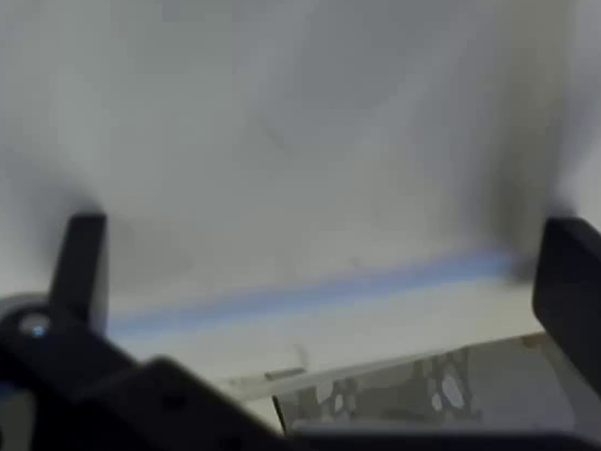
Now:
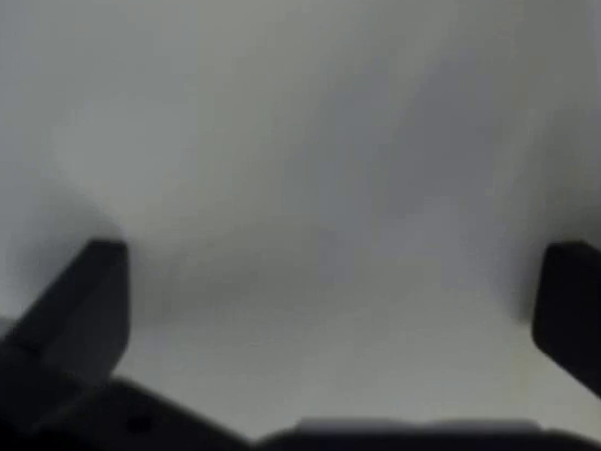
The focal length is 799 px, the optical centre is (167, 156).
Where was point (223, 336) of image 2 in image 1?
[63, 87]
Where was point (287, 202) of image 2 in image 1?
out of view
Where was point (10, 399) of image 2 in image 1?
on the gripper
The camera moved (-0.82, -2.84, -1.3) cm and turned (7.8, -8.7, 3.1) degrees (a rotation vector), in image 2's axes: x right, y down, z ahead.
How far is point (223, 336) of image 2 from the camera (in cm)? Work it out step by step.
In image 1: (63, 87)
Lens distortion: small
Without the rotation = (63, 87) rotated by (-7.8, 8.7, -3.1) degrees = (185, 199)
Shift in y = 199 - 336 = -137 px
Pixels from centre = 199 - 156 = 43 px
Depth = (focal length × move down - pixels from centre × move ahead) / shift = (799 × (-2.84) - 43 × (-1.3)) / (-137) = (-2269.16 - (-55.9)) / (-137) = -2213.26 / (-137) = 16.2 cm
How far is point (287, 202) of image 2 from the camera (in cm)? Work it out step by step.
In image 1: out of view, so can't triangulate
Estimated depth ≈ 15.0 cm
